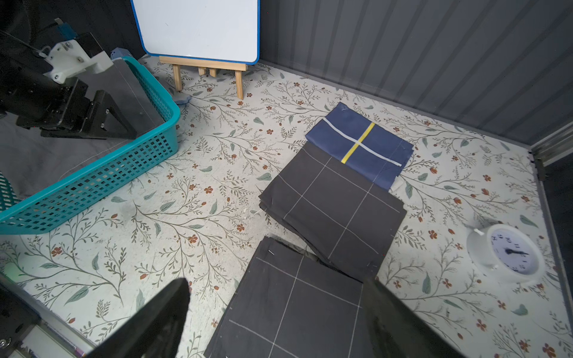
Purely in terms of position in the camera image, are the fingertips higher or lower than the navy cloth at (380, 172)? Lower.
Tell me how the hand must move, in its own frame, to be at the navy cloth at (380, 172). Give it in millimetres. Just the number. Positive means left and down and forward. [-214, 95, 320]
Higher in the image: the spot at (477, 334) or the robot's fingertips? The robot's fingertips.
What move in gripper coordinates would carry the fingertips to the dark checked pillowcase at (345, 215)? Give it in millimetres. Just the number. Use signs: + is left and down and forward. [-124, 144, 246]
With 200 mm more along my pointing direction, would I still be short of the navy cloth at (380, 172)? Yes.
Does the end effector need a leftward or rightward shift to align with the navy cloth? right
